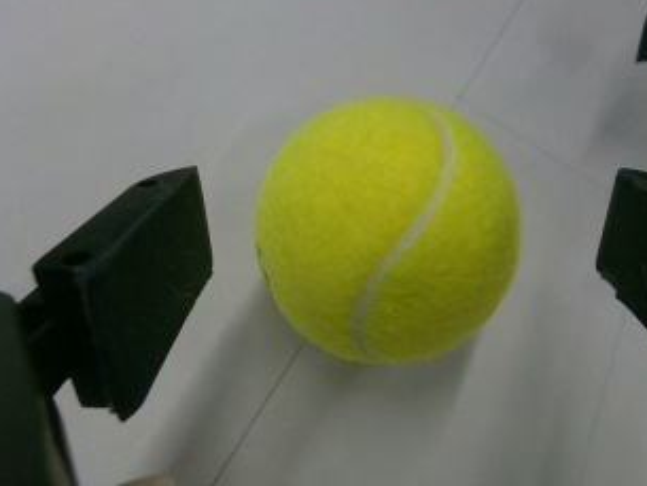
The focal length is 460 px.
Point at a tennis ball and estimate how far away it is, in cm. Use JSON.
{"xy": [387, 226], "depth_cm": 8.9}
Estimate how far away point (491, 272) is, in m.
0.099
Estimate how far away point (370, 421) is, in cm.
13.0
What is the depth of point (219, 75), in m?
0.168
